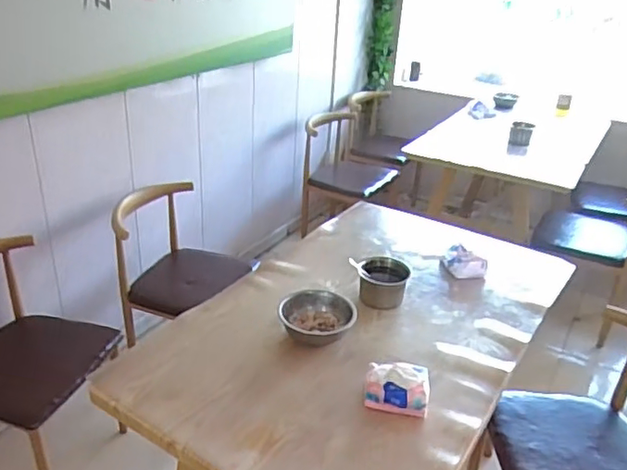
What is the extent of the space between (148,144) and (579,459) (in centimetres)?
183.2

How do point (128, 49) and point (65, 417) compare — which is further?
point (128, 49)

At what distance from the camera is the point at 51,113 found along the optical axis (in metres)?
1.95

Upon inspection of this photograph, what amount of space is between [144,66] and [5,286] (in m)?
0.99

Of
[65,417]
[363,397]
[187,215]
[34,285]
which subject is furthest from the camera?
[187,215]

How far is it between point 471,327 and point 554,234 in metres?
1.49

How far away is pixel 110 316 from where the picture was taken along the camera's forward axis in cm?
226.6

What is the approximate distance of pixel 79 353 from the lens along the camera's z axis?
5.469 feet

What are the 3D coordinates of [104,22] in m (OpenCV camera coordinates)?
(-0.744, -0.756, 1.995)

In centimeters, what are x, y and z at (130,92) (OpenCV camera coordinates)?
(-71.2, -55.6, 218.5)

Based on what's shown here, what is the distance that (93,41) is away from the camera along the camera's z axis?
6.514 ft

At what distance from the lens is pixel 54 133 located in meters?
1.95

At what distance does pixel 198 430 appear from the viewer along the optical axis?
1.06 metres

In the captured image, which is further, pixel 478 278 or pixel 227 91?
pixel 227 91

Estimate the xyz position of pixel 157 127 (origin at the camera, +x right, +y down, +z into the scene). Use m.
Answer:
(-0.649, -0.450, 2.355)

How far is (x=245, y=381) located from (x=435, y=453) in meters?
0.41

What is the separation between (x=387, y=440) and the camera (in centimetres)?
107.2

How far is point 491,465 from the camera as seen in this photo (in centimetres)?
176.0

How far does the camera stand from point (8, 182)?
5.969 feet

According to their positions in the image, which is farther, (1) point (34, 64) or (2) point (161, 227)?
(2) point (161, 227)

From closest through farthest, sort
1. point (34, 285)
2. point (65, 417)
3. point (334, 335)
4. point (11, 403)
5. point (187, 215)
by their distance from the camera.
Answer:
point (334, 335), point (11, 403), point (65, 417), point (34, 285), point (187, 215)

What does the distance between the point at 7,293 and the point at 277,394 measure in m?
1.14

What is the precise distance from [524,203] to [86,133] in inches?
75.43
